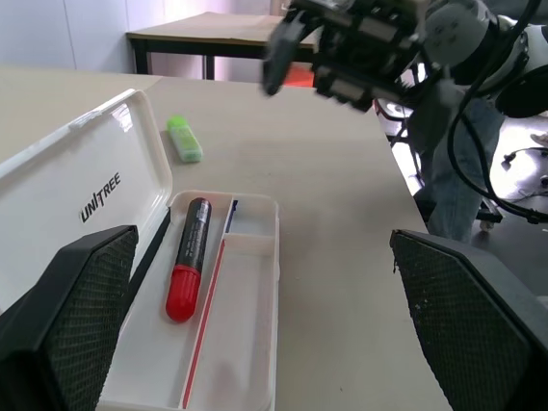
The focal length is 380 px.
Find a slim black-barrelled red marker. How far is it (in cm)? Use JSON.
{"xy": [189, 260], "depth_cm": 24.0}
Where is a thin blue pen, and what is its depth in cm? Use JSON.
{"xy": [232, 213], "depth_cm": 30.5}
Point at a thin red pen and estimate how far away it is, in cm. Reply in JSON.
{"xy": [205, 321], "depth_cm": 21.2}
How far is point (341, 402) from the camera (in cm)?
17.7
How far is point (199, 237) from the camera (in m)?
0.262
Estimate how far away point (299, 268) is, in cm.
26.0
